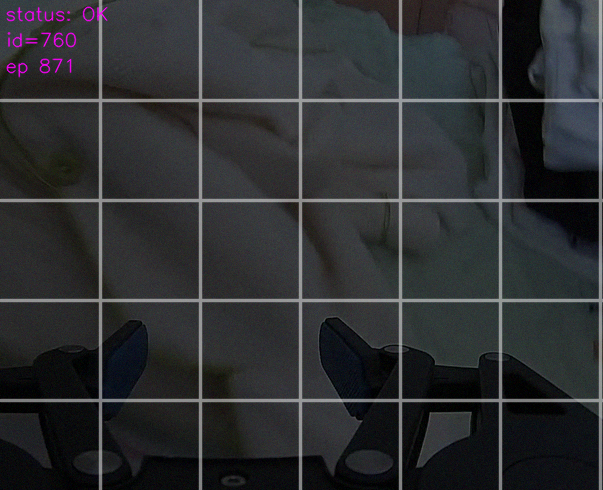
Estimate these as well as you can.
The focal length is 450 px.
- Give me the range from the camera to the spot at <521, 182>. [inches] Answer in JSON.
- {"result_in": 13.2}
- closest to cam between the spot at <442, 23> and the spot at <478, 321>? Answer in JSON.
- {"result": "spot at <478, 321>"}
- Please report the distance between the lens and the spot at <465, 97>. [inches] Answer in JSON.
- {"result_in": 17.4}
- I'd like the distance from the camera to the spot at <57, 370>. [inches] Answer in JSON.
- {"result_in": 3.1}
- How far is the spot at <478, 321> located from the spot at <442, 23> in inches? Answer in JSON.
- {"result_in": 22.6}
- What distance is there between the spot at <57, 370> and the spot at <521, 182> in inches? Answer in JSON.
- {"result_in": 13.8}
